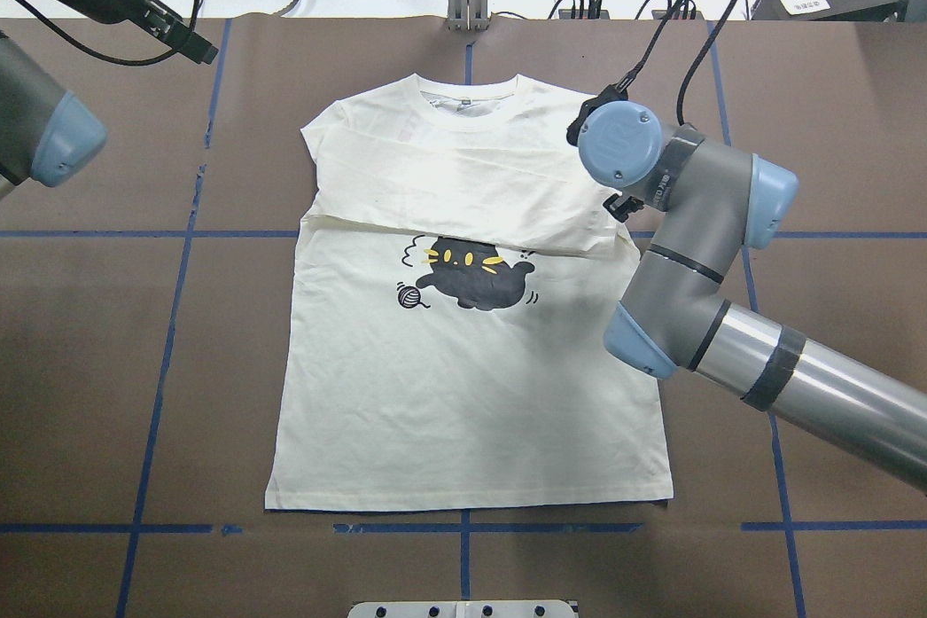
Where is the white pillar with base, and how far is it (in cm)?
(463, 614), 69.9 cm
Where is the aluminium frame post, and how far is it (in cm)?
(467, 10), 99.1 cm
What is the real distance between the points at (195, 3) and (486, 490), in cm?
106.9
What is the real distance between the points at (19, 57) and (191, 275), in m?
0.393
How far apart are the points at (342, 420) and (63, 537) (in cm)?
35.3
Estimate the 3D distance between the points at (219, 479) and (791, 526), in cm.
71.0
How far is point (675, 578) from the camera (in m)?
0.738
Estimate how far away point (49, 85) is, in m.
0.522
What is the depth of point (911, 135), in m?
0.974
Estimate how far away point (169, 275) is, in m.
0.866
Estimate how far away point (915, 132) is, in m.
0.974
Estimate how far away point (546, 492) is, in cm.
76.6
